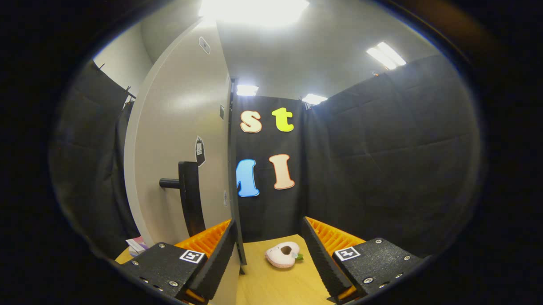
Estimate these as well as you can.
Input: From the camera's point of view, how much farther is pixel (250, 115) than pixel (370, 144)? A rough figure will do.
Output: About 369 mm.
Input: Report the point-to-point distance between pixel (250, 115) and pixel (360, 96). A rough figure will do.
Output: About 850 mm.
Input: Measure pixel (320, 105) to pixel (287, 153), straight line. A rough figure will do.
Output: About 575 mm.
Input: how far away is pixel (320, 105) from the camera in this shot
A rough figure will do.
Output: About 1142 mm.
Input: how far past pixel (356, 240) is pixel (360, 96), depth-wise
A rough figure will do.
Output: About 703 mm.
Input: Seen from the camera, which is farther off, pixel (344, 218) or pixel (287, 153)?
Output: Pixel (287, 153).
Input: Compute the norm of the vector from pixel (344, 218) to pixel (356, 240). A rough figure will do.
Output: About 924 mm.
